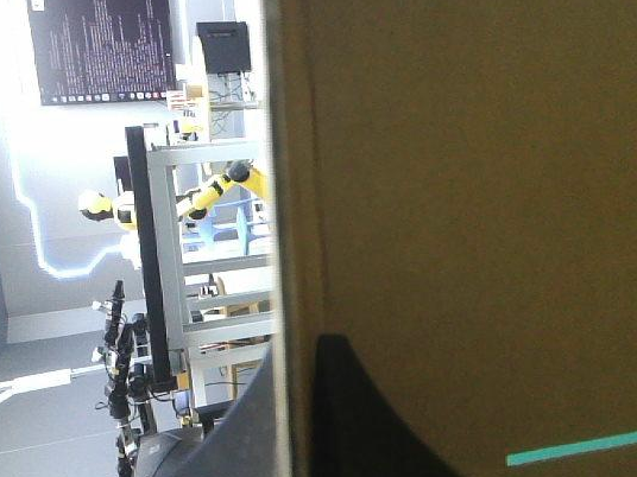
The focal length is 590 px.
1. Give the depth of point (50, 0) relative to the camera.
398.3cm
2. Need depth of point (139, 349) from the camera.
181.1cm
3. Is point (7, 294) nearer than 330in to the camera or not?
Yep
